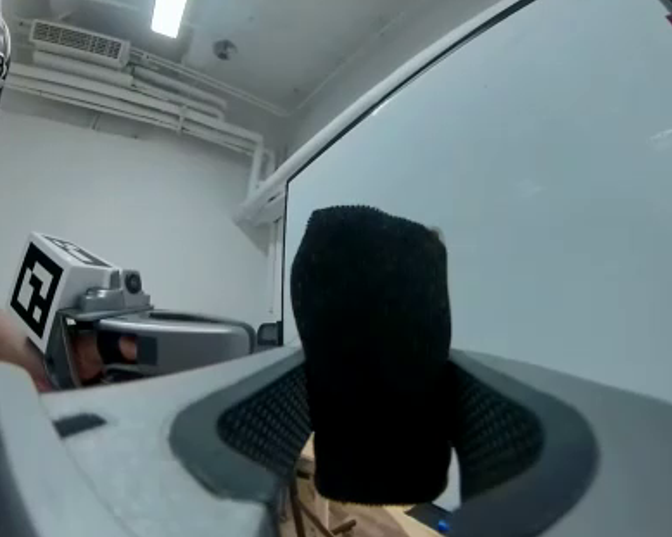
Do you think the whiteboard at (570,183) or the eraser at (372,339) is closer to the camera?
The eraser

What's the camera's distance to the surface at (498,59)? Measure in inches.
12.1in

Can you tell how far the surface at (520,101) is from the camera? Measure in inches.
11.3in

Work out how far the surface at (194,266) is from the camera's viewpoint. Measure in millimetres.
2410mm

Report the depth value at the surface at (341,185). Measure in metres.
0.734m

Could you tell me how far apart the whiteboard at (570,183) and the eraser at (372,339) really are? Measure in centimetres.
35.4cm

